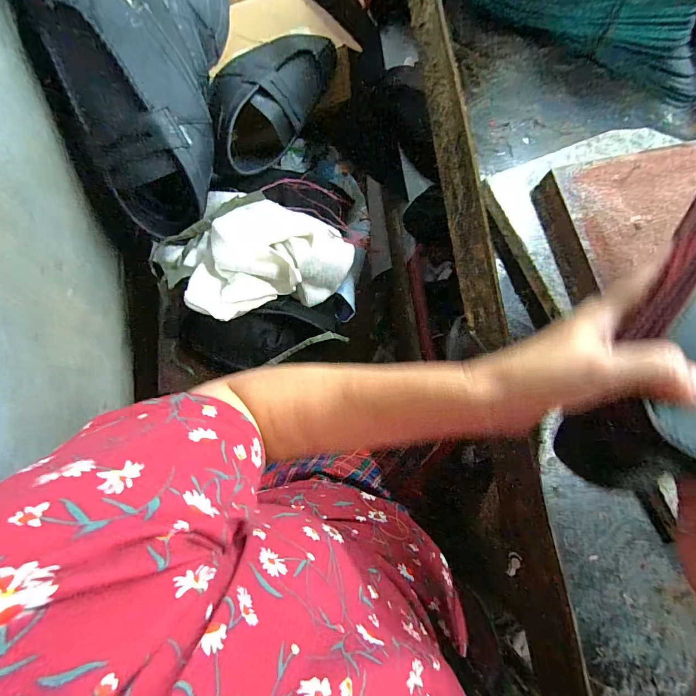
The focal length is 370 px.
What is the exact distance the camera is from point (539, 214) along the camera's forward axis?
1.319 feet

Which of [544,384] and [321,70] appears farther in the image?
[321,70]

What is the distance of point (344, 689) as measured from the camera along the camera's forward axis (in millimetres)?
160

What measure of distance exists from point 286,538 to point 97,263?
47.5 centimetres

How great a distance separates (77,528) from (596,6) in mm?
662

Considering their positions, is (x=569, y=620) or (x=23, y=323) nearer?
(x=569, y=620)

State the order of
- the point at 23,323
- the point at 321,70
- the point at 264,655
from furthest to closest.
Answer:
the point at 321,70 > the point at 23,323 > the point at 264,655

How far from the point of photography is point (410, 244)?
0.943 metres

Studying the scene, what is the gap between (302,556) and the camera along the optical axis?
8.62 inches

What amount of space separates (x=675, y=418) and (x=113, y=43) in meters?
0.583

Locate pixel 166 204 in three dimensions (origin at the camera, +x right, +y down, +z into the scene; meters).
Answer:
(-0.239, -0.185, 0.490)

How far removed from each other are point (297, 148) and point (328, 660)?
72.7cm

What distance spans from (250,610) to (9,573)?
0.316 feet

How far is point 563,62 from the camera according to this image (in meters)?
0.479

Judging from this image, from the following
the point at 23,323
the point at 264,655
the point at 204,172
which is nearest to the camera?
the point at 264,655

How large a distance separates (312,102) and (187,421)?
22.57 inches

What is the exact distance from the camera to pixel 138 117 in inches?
17.24

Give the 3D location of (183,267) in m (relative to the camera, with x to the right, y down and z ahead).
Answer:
(-0.229, -0.109, 0.513)

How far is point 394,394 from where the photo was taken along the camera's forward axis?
0.249 metres

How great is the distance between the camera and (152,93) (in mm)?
434

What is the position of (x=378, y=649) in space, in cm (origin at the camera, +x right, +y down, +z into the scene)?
(1.8, 17.7, 20.3)

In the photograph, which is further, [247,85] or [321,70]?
[321,70]

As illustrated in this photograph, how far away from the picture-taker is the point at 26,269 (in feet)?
1.239
